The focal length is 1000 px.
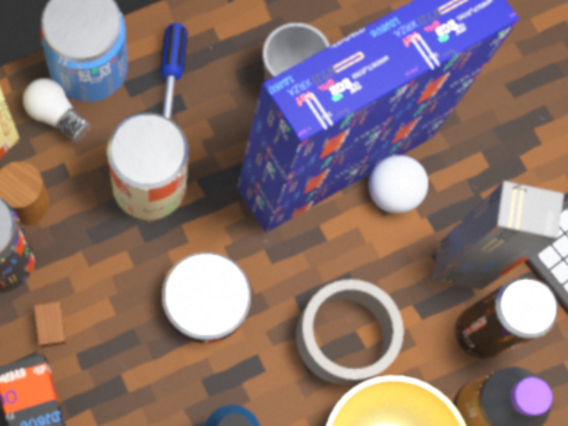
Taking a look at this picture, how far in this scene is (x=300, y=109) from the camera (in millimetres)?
773

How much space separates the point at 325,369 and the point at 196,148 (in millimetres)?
265

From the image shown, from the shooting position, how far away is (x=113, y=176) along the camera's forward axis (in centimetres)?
92.7

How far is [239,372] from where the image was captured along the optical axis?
97.4 centimetres

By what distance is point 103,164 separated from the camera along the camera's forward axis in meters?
1.02

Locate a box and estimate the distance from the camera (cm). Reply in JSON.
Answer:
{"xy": [498, 234], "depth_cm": 85.5}

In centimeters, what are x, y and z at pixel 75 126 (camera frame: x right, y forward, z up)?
(-20.8, 99.2, 8.7)

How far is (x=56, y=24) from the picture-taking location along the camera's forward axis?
3.082 feet

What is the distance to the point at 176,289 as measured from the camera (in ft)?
3.13

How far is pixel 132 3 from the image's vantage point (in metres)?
1.46

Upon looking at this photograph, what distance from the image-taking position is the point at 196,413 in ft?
3.14

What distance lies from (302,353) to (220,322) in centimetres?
8.7

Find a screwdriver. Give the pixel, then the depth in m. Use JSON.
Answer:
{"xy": [173, 60], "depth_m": 1.033}

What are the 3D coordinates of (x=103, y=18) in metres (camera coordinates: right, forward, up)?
(-0.171, 0.946, 0.185)
